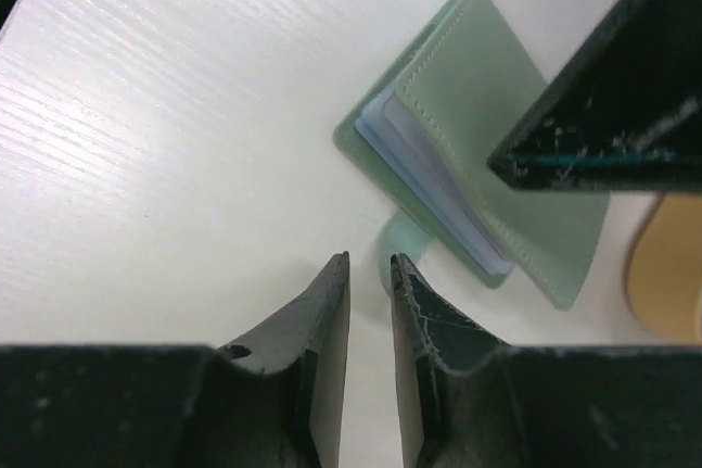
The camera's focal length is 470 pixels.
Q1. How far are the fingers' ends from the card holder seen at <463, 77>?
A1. roughly 6.8 centimeters

